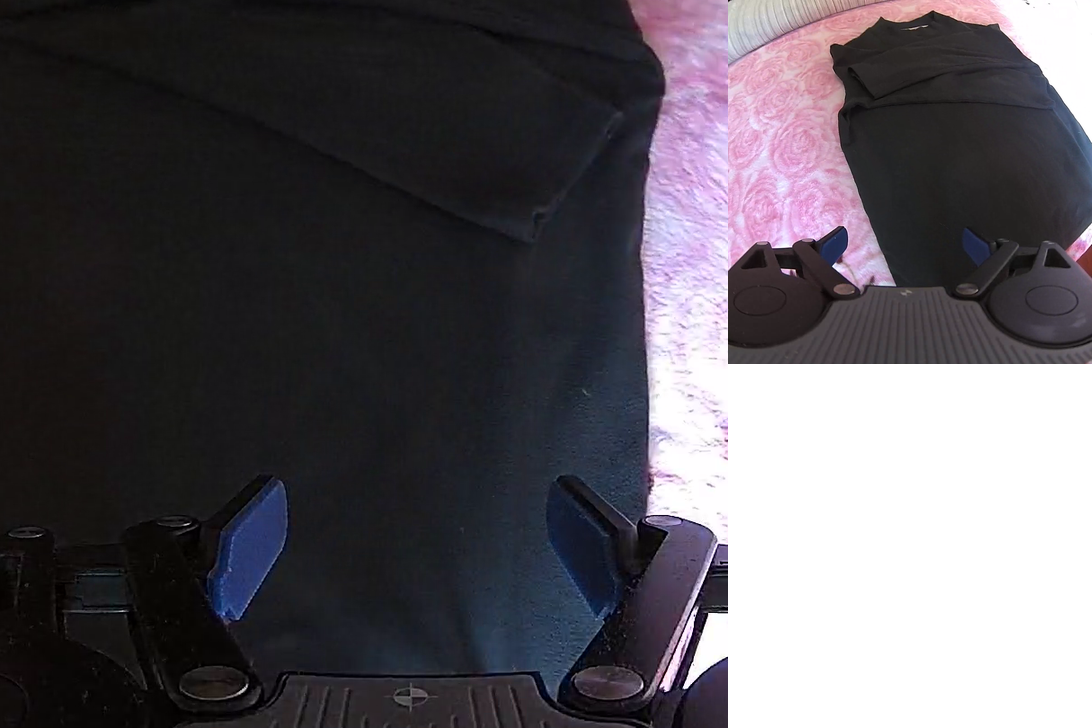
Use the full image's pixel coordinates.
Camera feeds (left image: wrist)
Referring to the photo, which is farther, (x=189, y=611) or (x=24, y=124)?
(x=24, y=124)

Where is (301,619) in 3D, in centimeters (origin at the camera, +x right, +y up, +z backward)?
(-3.1, -12.1, -30.2)

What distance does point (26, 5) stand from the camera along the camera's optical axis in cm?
34.1

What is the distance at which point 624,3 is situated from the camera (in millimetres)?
360

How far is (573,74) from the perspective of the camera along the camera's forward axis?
1.143 ft

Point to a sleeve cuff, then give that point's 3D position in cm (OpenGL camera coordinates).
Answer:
(555, 191), at (9.9, 8.9, -33.2)

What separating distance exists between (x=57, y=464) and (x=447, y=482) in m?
0.191

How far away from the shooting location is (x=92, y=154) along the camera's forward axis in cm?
33.0

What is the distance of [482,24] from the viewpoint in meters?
0.349

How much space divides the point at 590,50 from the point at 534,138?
7.9cm

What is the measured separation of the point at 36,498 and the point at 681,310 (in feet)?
1.135

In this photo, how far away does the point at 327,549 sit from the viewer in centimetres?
30.6

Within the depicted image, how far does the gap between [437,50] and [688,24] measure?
0.614 ft

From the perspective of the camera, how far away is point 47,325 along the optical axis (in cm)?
31.7

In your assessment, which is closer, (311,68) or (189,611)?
(189,611)

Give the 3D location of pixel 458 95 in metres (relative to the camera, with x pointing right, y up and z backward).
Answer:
(0.049, 0.144, -0.338)

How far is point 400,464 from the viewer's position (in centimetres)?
31.2
